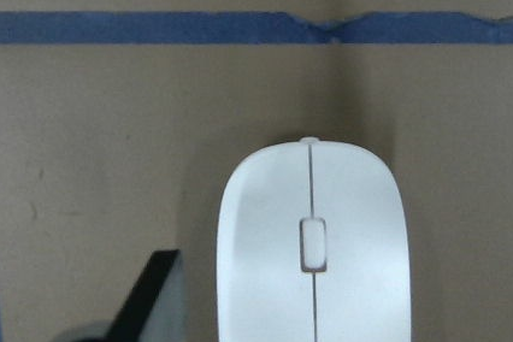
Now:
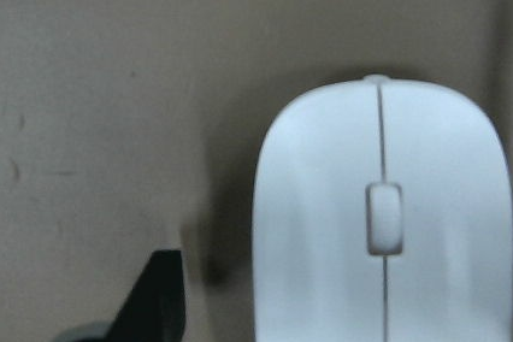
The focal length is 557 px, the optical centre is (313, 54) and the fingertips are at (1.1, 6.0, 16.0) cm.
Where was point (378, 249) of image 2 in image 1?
[309, 268]
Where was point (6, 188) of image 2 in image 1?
[26, 226]
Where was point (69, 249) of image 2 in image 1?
[73, 275]
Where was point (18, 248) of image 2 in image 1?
[33, 274]
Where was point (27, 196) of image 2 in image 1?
[42, 232]
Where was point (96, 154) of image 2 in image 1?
[98, 198]
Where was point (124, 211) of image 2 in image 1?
[118, 243]
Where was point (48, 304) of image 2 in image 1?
[55, 320]
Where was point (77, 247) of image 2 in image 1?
[80, 273]
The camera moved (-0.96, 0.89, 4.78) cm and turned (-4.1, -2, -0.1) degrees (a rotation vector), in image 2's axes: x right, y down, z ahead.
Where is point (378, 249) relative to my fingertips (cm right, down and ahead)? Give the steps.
Match in image 1: (309, 268)
Lens distortion: small
Without the rotation = (309, 268) rotated by (4.1, 2, 0.1) degrees = (328, 223)
Disparity in x = 328 − 378 = -50 px
Pixels from centre = 328 − 313 = 15 px
Depth = (focal length × move right − pixels from centre × move ahead) ÷ disparity = (557 × (-0.96) − 15 × 4.78) ÷ (-50) = (-534.72 − 71.7) ÷ (-50) = -606.42 ÷ (-50) = 12.1 cm
Right of the camera = (x − centre x) × depth ÷ focal length = (378 − 313) × 12.1 ÷ 557 = 1.4 cm
Down from the camera = (y − centre y) × depth ÷ focal length = (249 − 54) × 12.1 ÷ 557 = 4.2 cm
From the fingertips = (right, down, depth) − fingertips = (1.4, 4.2, 12.1) − (1.1, 6.0, 16.0) = (0.3, -1.8, -3.9) cm
Between the fingers? no
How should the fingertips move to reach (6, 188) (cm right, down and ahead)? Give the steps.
Match in image 1: (26, 226)
Lens distortion: small
Without the rotation = (26, 226) rotated by (4.1, 2, 0.1) degrees = (55, 180)
Disparity in x = 55 − 6 = 49 px
Pixels from centre = 55 − 313 = -258 px
Depth = (focal length × move right − pixels from centre × move ahead) ÷ disparity = (557 × (-0.96) − (-258) × 4.78) ÷ 49 = (-534.72 − (-1233.24)) ÷ 49 = 698.52 ÷ 49 = 14.3 cm
Right of the camera = (x − centre x) × depth ÷ focal length = (6 − 313) × 14.3 ÷ 557 = -7.9 cm
Down from the camera = (y − centre y) × depth ÷ focal length = (188 − 54) × 14.3 ÷ 557 = 3.4 cm
From the fingertips = (right, down, depth) − fingertips = (-7.9, 3.4, 14.3) − (1.1, 6.0, 16.0) = (-9.0, -2.6, -1.7) cm
Between the fingers? no
